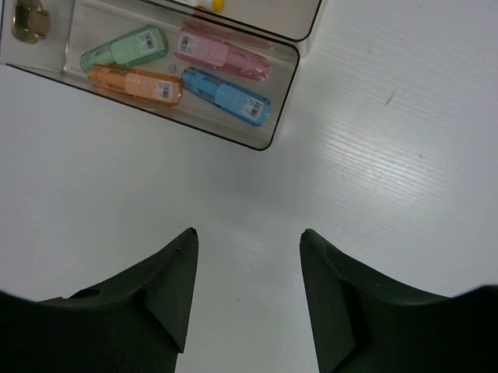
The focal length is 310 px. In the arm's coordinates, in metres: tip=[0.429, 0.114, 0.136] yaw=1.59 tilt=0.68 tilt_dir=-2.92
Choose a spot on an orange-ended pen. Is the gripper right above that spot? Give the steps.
Orange-ended pen: pixel (156, 87)
Going straight down, the gripper lands at: (275, 182)
Gap right in the image ≈ -0.105 m
Gap up in the image ≈ 0.088 m
Image right, in the arm's axes = (cos(yaw), sin(yaw)) = (cos(1.59), sin(1.59)) = (-0.019, 1.000)
Image up, in the arm's axes = (-sin(yaw), cos(yaw)) = (-1.000, -0.019)
Move = gap right × image right + gap up × image up = -0.105 × (-0.019, 1.000) + 0.088 × (-1.000, -0.019) = (-0.086, -0.107) m
Goal = tip + move = (0.429, 0.114) + (-0.086, -0.107) = (0.343, 0.007) m
Length of the move = √((-0.086)² + (-0.107)²) = 0.137 m
Lined up (within 0.02 m)? 0.137 ≥ 0.02, so no
